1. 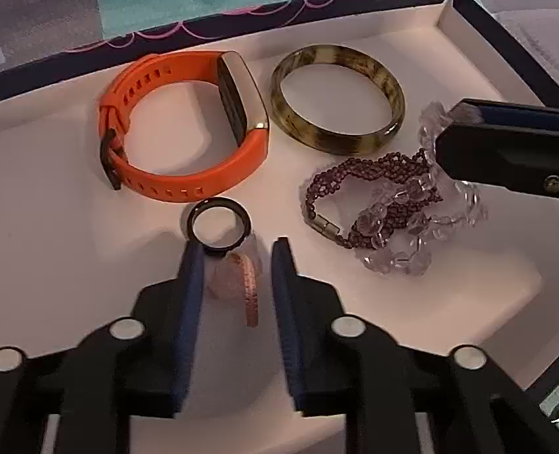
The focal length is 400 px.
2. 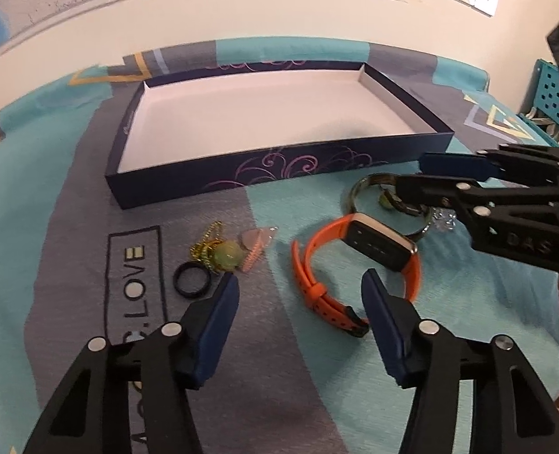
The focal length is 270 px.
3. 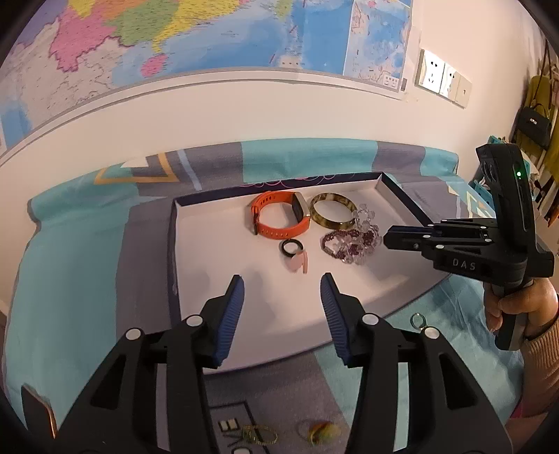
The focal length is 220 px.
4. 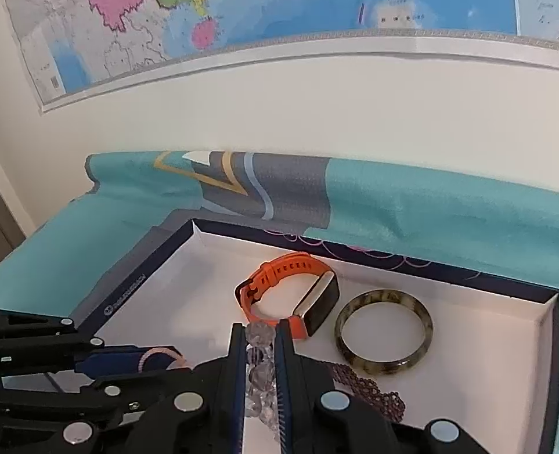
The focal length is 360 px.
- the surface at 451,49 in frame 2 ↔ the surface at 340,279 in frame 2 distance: 57 cm
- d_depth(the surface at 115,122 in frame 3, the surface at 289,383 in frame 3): 8 cm
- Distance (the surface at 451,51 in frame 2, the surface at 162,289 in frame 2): 64 cm
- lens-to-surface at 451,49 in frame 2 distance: 39 cm
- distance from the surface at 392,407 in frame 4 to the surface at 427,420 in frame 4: 2 cm
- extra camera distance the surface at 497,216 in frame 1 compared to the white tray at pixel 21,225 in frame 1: 3 cm
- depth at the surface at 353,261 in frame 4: 24 cm
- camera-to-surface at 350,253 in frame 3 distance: 21 cm
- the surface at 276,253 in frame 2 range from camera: 16 cm
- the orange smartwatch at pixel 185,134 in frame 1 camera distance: 16 cm
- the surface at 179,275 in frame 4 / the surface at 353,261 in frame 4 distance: 15 cm
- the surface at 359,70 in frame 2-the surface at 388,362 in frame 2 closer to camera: the surface at 388,362 in frame 2
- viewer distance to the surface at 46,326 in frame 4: 16 cm
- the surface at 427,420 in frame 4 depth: 16 cm
